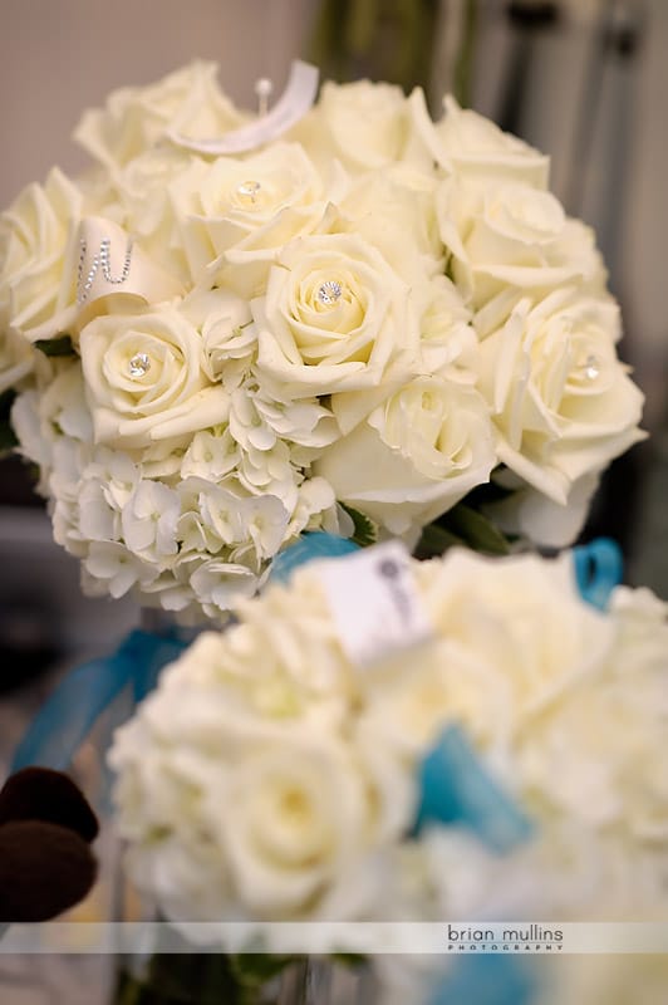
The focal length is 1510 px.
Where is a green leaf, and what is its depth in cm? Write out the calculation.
Location: (476, 530)
Edge pixels: (447, 513), (509, 552)
Span in the image = √((509 − 447)² + (552 − 513)²) = 73 px
True span ≈ 3.3 cm
Depth = focal length × true span / span in the image = 1510 × 3.3 / 73 = 68.3 cm
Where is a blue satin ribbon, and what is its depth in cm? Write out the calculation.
Location: (93, 697)
Edge pixels: (10, 769), (175, 633)
Span in the image = √((175 − 10)² + (769 − 633)²) = 214 px
True span ≈ 10.0 cm
Depth = focal length × true span / span in the image = 1510 × 10.0 / 214 = 70.6 cm
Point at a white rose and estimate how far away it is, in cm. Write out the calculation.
Location: (489, 655)
Edge pixels: (368, 740), (574, 589)
Span in the image = √((574 − 368)² + (740 − 589)²) = 255 px
True span ≈ 8.0 cm
Depth = focal length × true span / span in the image = 1510 × 8.0 / 255 = 47.4 cm
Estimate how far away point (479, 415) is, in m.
0.618
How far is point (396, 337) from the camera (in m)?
0.601
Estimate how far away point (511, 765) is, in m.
0.461
